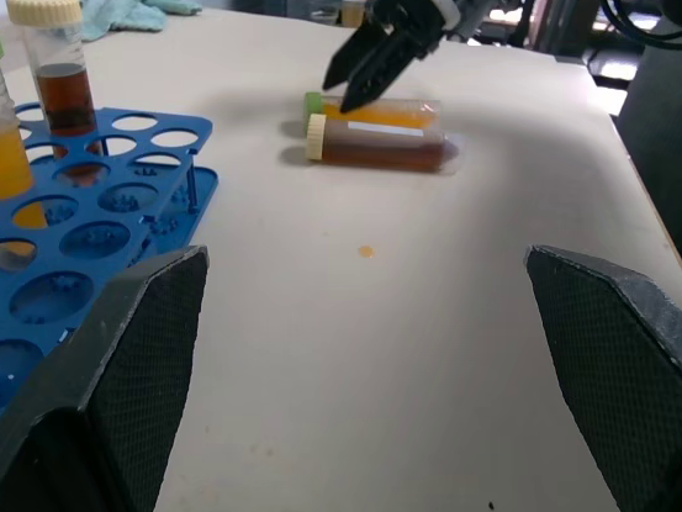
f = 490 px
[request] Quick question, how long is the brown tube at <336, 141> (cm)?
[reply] 11.9 cm
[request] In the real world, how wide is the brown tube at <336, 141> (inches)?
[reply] 1.2 in
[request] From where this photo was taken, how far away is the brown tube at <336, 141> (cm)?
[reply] 36.4 cm
